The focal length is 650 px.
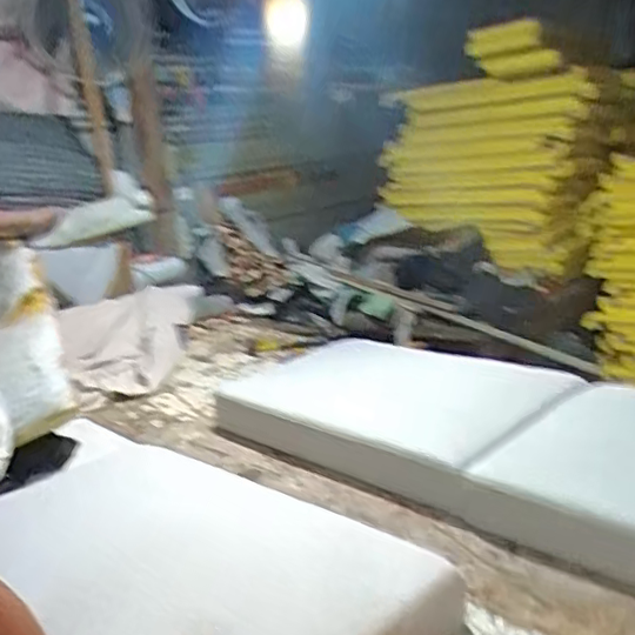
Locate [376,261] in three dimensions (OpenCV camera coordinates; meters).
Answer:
(0.256, -0.241, 2.812)

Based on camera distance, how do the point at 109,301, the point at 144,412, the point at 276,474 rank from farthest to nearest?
the point at 109,301
the point at 144,412
the point at 276,474

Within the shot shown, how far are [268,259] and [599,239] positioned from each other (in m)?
1.344

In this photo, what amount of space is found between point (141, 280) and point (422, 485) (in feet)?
5.667

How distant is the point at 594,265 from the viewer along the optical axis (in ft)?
8.360

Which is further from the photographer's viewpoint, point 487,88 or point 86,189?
point 487,88

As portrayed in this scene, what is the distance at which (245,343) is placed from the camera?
2.381 metres

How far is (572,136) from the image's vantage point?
2.431 m

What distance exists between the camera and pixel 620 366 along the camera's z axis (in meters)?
2.550

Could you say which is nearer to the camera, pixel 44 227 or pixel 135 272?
pixel 44 227

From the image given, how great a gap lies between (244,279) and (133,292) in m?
0.461

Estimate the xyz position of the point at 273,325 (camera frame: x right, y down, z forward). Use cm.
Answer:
(-17.1, 3.0, 253.4)

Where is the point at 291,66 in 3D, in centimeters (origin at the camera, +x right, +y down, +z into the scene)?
(-9.6, -90.7, 235.9)

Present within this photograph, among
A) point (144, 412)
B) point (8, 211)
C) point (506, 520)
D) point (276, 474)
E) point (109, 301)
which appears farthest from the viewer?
point (109, 301)

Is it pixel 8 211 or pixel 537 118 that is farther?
pixel 537 118

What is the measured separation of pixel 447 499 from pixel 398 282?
64.16 inches

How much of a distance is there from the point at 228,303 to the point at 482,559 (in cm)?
177.1

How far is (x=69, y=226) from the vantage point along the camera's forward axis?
2.265 m

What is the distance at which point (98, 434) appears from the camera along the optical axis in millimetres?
1602

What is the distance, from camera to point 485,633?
0.866 metres

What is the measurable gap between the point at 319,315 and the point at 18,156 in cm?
122.6

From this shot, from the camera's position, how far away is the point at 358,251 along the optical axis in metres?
2.899

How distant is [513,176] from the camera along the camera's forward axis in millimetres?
2787
